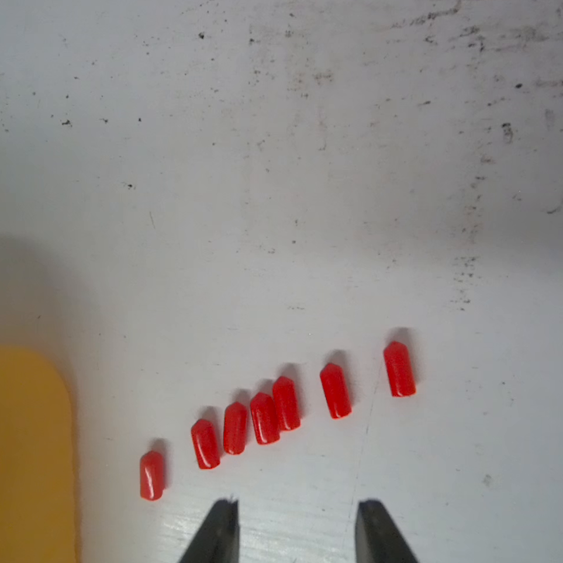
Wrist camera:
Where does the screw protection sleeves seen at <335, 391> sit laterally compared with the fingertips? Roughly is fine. right: 0.02 m
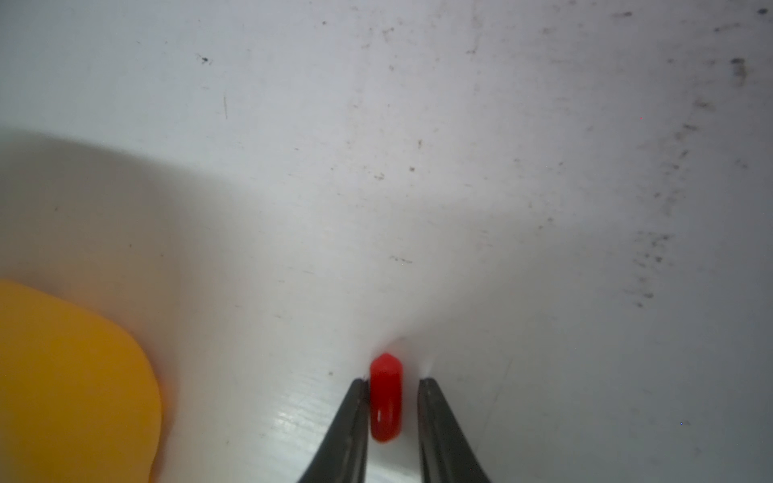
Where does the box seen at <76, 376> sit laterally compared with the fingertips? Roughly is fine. left: 0.10 m
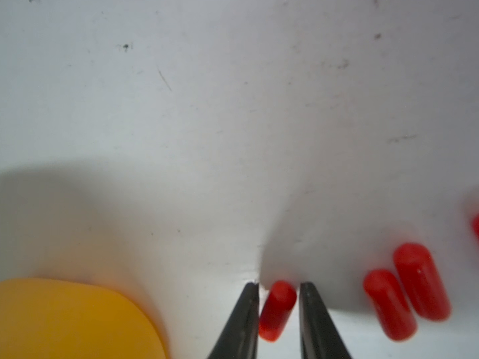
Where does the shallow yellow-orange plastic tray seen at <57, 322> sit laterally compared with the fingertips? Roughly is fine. left: 0.09 m
